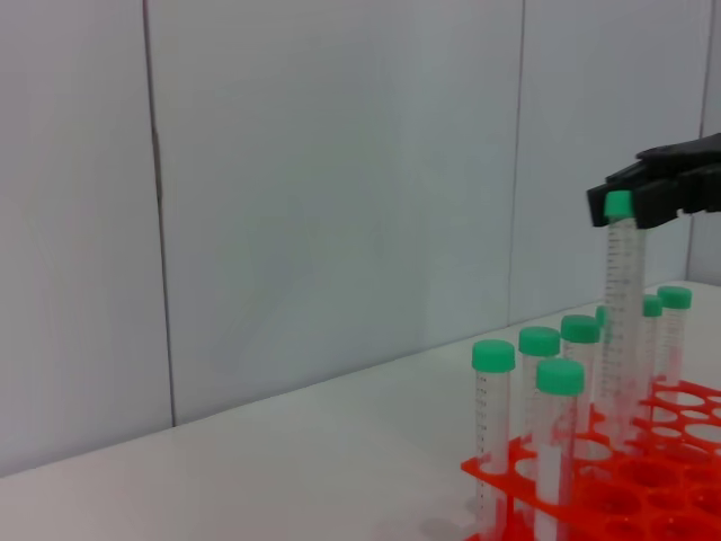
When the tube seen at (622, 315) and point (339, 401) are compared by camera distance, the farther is point (339, 401).
